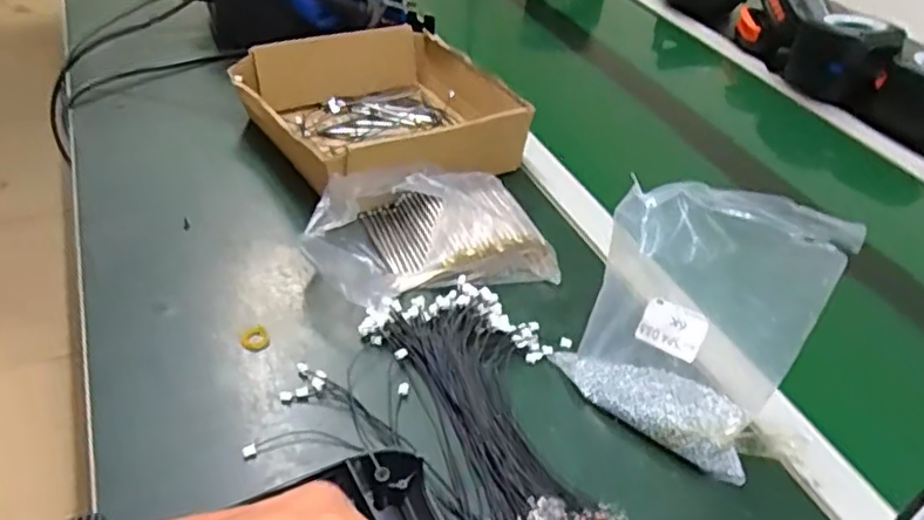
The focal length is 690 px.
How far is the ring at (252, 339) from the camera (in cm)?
47.6
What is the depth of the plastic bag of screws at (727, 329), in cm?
44.5
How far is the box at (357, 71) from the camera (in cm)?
67.5
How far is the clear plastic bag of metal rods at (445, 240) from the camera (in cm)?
54.7
